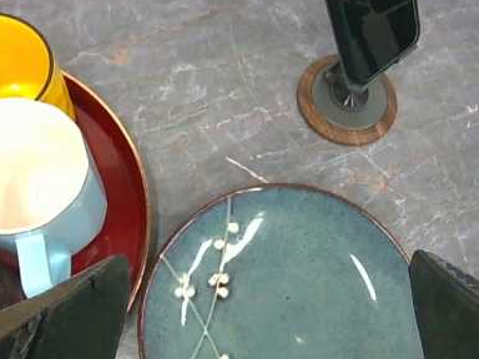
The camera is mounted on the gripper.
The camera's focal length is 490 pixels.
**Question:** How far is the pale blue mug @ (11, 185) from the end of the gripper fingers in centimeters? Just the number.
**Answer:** 18.7

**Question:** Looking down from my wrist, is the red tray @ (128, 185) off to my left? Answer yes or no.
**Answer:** Yes

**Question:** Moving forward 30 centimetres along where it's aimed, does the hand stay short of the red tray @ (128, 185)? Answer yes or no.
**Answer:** No

